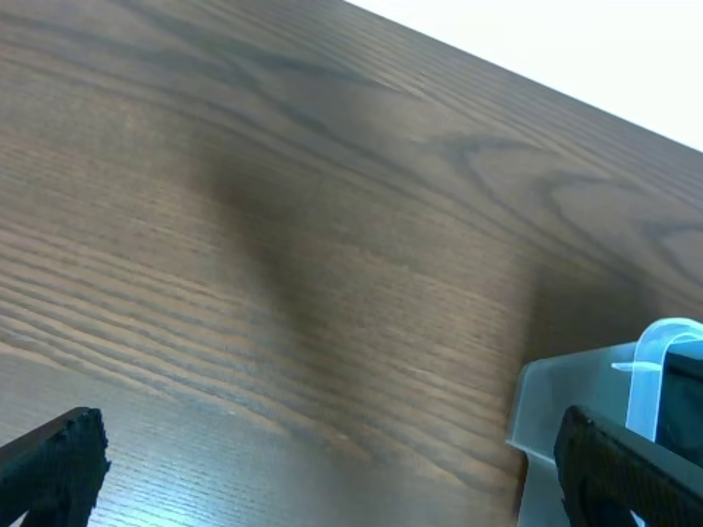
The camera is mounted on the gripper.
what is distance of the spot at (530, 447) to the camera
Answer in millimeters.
341 mm
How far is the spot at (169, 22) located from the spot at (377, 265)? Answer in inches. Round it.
10 in
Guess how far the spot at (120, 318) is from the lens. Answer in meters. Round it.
0.31 m
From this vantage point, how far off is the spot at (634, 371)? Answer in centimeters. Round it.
25 cm
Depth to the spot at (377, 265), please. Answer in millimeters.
366 mm
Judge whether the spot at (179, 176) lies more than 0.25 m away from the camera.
yes
